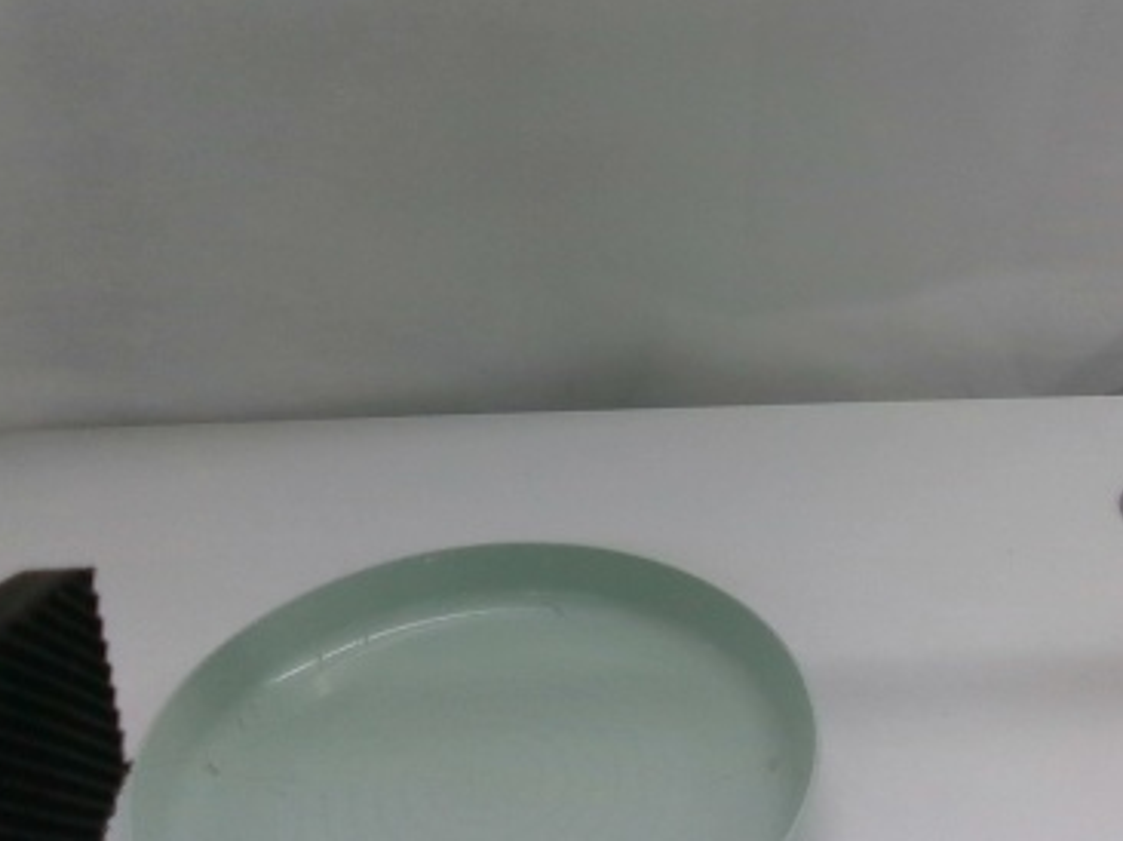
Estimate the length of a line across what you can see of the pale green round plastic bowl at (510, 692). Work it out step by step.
Physical span ≈ 18.4 cm
Edges: (176, 692), (805, 692)
Span in the image = 805 - 176 = 629 px
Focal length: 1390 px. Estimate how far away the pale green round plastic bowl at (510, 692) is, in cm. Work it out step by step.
Depth = focal length * physical span / span in the image = 1390 * 18.4 / 629 = 40.7 cm
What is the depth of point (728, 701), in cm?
41.9
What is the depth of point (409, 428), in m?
0.601
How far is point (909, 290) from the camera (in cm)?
62.0
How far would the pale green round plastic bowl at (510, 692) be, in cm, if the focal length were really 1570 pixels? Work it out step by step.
Depth = focal length * physical span / span in the image = 1570 * 18.4 / 629 = 45.9 cm
